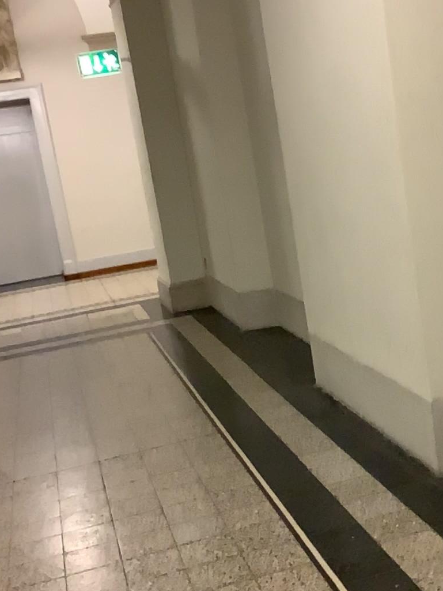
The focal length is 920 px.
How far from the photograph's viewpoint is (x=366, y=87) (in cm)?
361

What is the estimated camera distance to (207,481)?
393 centimetres

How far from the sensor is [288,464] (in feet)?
13.0

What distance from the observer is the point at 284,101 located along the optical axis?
4809 millimetres

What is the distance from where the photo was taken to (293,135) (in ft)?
15.7

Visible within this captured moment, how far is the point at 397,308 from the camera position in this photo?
3.67 metres

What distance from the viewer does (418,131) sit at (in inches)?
133

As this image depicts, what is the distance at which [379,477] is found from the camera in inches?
143

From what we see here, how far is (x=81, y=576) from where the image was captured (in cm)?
324
